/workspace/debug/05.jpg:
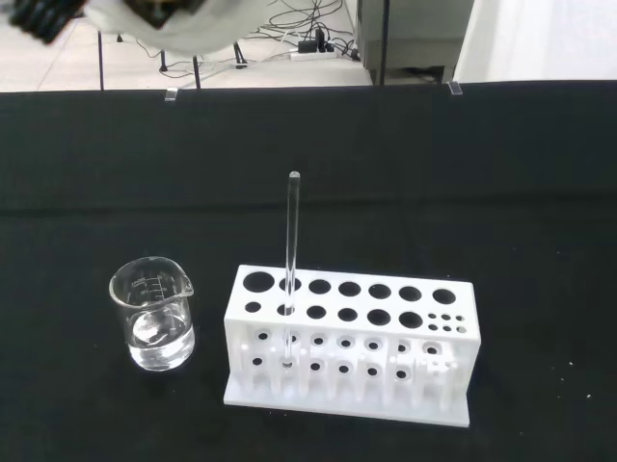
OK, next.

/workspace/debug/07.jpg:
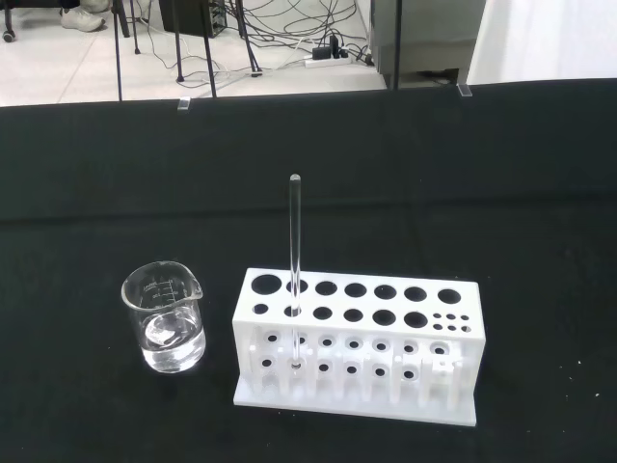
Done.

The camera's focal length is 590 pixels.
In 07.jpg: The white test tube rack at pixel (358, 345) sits 54.9 centimeters from the camera.
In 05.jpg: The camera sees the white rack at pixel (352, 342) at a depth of 53.2 centimeters.
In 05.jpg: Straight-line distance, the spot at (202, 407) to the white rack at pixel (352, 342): 15.7 centimeters.
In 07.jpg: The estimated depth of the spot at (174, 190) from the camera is 84.1 centimeters.
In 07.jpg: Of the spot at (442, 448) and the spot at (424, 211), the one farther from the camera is the spot at (424, 211).
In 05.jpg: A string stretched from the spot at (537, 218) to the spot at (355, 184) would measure 24.6 centimeters.
